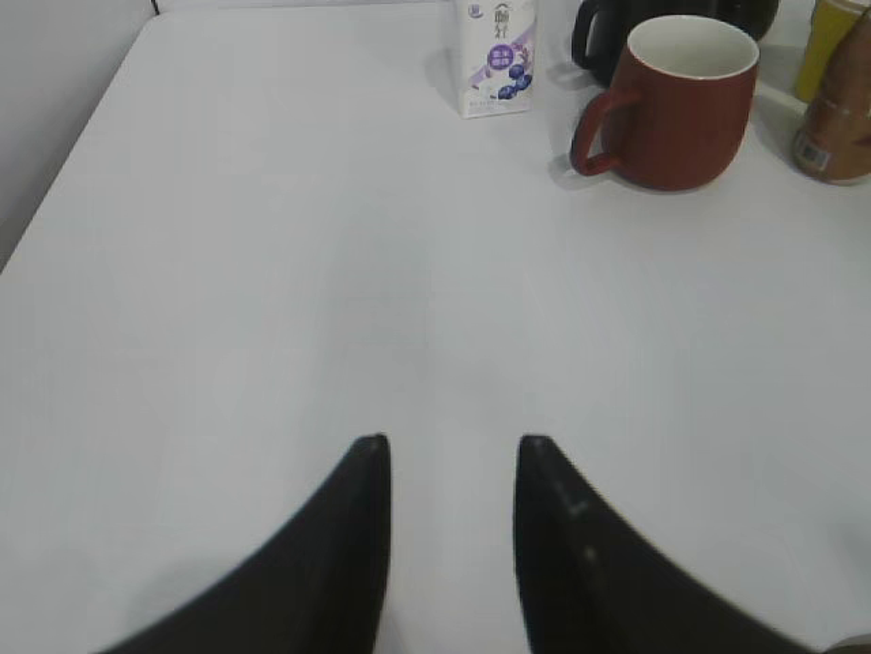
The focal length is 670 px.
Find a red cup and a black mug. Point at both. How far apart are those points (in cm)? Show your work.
Red cup: at (672, 116), depth ≈ 40.2 cm
Black mug: at (588, 48), depth ≈ 53.8 cm
Gap across the image ≈ 9.4 cm
Depth gap = 53.8 - 40.2 = 13.6 cm
Straight-line distance = √(gap across the image² + depth gap²) = √(9.4² + 13.6²) = 16.5 cm
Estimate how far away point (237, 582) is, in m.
0.074
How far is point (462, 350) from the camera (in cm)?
36.1
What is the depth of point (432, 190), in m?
0.456
